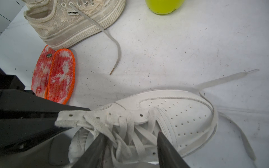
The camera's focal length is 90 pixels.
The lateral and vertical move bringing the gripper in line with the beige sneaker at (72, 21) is 14.6 centimetres to the left and 11.3 centimetres up.
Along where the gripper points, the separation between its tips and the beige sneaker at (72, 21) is 20.9 centimetres.
